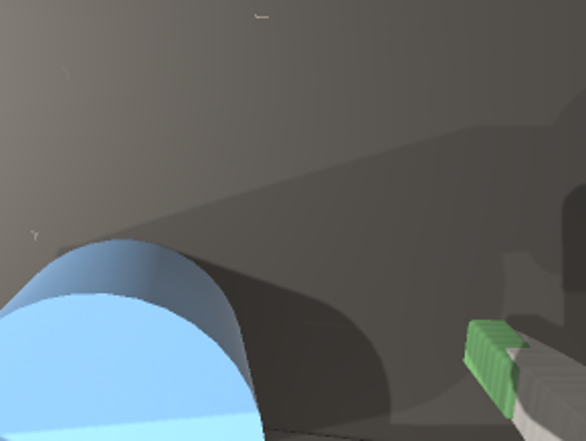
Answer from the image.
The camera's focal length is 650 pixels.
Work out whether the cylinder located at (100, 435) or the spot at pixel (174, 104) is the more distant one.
The spot at pixel (174, 104).
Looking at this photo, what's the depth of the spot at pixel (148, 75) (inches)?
About 5.5 in.
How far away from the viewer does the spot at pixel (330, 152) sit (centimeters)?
About 14.9 cm.
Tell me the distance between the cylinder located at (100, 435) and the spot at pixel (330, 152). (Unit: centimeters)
About 7.8 cm.
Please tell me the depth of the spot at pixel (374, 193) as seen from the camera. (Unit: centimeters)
About 15.2 cm.
